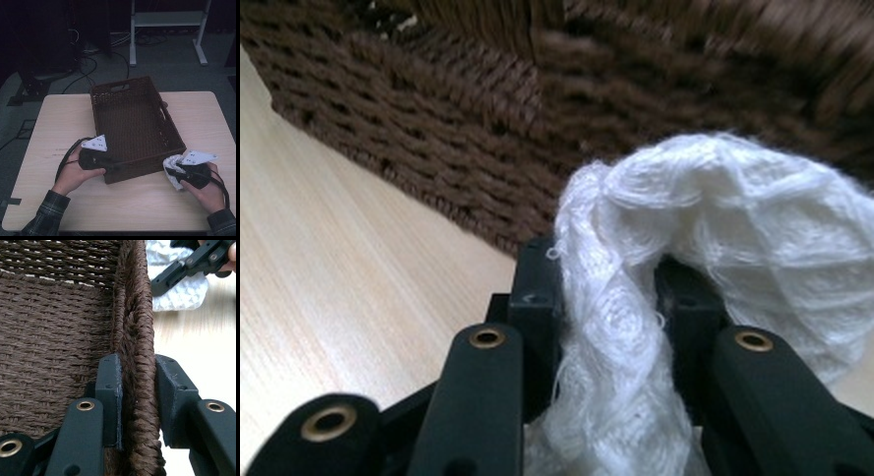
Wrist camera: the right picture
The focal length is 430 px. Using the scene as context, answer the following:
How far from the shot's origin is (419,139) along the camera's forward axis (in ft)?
0.54

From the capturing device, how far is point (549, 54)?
0.10m

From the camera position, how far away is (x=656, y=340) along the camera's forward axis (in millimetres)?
75

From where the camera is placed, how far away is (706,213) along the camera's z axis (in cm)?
7.6

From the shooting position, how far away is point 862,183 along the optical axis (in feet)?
0.23

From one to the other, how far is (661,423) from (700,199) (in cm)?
3.8

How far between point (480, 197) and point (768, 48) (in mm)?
112

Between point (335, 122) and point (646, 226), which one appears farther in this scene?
point (335, 122)

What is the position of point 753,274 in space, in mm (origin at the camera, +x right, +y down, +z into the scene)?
(36, 7, 79)

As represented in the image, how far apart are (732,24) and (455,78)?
0.280 feet

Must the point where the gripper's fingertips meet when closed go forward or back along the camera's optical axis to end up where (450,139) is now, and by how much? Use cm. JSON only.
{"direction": "forward", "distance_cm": 3.9}

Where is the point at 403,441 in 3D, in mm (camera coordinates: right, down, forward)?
(-23, 30, 64)

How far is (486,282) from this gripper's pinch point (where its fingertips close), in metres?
0.07

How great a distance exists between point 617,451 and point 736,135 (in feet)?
0.18

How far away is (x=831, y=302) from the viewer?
76 mm

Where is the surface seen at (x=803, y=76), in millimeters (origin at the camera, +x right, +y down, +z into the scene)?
(44, -29, 76)

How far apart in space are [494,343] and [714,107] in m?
0.05

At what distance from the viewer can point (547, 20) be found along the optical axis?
89 mm

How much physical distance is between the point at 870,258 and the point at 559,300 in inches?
2.05

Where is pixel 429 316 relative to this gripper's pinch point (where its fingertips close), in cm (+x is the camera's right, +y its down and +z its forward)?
(-5.6, 2.3, 5.0)

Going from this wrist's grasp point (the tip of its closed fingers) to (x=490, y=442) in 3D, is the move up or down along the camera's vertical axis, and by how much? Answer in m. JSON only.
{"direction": "down", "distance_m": 0.017}

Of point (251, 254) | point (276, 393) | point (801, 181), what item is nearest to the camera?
point (801, 181)

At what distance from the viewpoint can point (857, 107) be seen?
7.6 cm

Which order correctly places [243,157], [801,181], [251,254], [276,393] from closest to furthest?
[801,181] → [276,393] → [251,254] → [243,157]

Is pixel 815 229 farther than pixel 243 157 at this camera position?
No

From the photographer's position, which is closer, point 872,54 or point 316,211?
point 872,54

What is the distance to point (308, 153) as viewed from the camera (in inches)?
8.41
